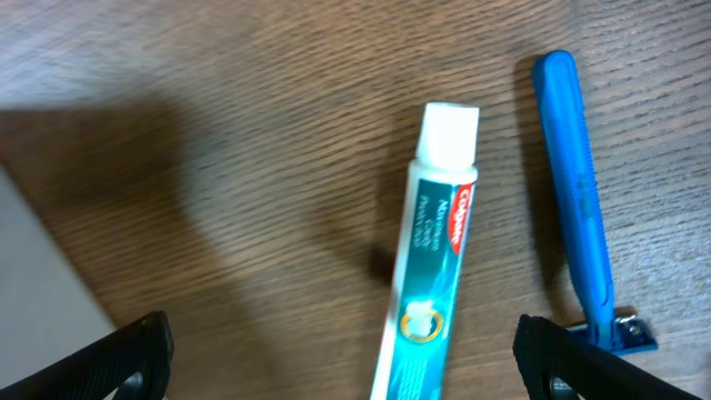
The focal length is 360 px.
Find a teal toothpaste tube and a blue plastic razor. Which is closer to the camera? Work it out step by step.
Teal toothpaste tube: at (442, 176), depth ≈ 10.9 cm
Blue plastic razor: at (620, 335), depth ≈ 13.3 cm
Comparison: 10.9 < 13.3
Answer: teal toothpaste tube
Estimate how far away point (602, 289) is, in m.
0.117
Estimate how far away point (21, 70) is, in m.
0.132
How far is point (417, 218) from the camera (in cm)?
11.5
